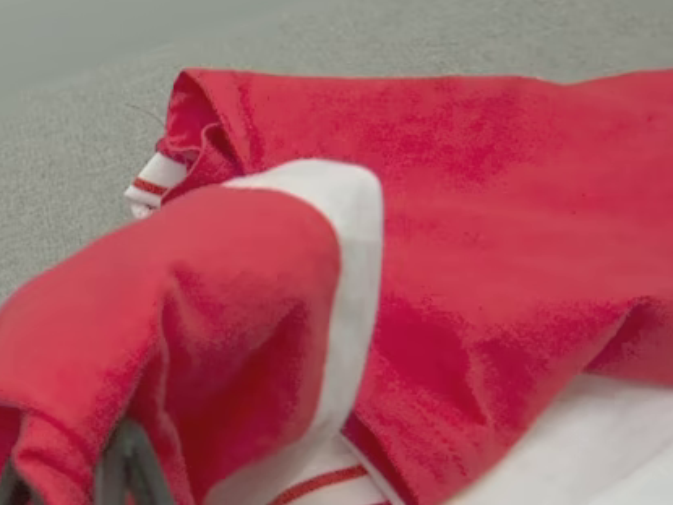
Of the pair the surface at <60, 30> and the surface at <466, 30>, the one farther out is the surface at <60, 30>.
The estimated depth of the surface at <557, 411> from the camera is 19.5 cm.
In the real scene, the surface at <597, 145> and the surface at <563, 179> are separated by 2.0 cm, point to point.
Measured from the camera, the farther of the surface at <621, 83> and the surface at <563, 179> is the surface at <621, 83>.
The distance separating the surface at <60, 30> and the surface at <456, 177> is roughly 50.9 cm.
